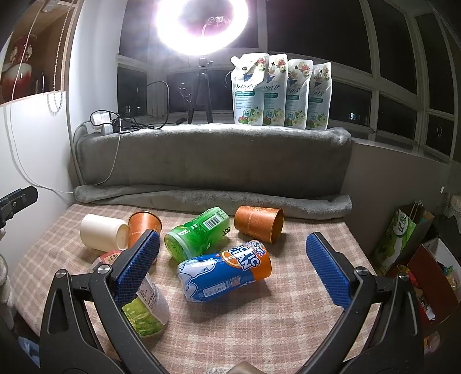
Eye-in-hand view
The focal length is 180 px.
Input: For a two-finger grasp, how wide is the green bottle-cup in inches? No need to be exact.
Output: Maybe 2 in.
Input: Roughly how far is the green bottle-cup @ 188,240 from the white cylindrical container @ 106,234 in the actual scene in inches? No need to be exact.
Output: Somewhere around 6 in.
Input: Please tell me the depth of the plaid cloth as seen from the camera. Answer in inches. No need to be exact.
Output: The depth is 7 in.
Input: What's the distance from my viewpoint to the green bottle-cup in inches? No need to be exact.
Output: 10 in, roughly.
